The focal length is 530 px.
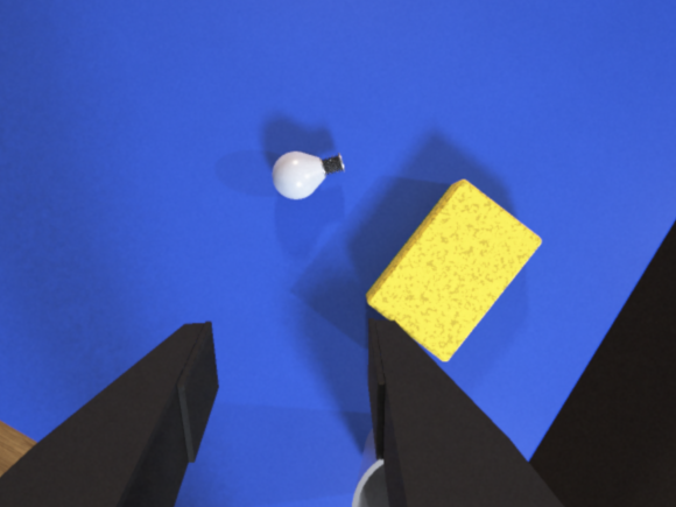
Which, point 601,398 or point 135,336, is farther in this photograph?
point 601,398

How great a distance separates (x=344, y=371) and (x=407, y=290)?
7.9 cm

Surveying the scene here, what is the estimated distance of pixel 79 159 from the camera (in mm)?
367

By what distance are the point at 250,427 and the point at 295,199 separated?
164 mm

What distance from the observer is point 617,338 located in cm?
86.1

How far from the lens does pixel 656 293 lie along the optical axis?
0.830m

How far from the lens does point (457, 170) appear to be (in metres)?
0.366

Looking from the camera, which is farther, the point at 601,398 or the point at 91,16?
the point at 601,398

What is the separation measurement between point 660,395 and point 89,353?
0.697 metres

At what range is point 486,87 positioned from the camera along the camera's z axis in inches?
14.34

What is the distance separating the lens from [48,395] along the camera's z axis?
37.3cm

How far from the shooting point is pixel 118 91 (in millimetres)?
366

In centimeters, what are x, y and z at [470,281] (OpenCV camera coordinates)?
(8.4, 1.8, 33.5)

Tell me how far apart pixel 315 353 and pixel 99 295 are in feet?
0.519

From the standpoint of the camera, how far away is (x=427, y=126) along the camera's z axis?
36.5 centimetres

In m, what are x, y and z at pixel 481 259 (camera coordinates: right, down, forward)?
(0.091, 0.004, 0.335)
